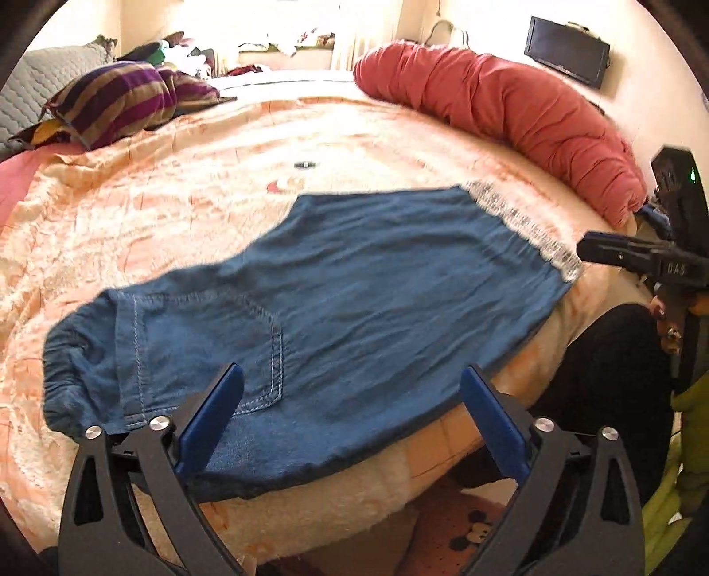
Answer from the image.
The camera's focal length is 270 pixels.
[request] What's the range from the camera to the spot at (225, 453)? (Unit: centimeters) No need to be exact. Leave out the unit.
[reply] 11
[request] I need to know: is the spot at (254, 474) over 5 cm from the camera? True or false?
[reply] true
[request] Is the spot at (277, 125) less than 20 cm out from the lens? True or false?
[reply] false
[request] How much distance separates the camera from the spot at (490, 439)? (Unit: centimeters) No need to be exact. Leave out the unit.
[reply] 8
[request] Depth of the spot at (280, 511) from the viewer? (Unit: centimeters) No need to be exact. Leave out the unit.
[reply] 12
